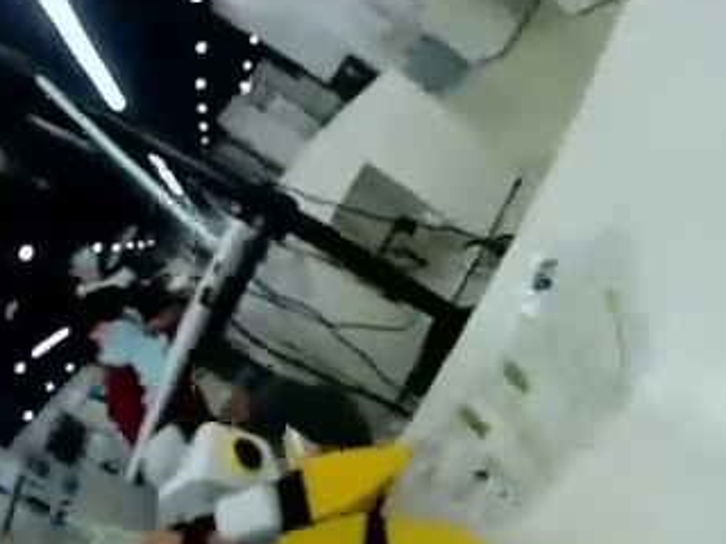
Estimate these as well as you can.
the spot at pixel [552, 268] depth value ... 31.4 cm
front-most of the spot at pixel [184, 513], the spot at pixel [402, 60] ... the spot at pixel [184, 513]
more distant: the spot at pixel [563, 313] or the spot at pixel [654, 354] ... the spot at pixel [563, 313]
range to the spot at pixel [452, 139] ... 189.0 cm
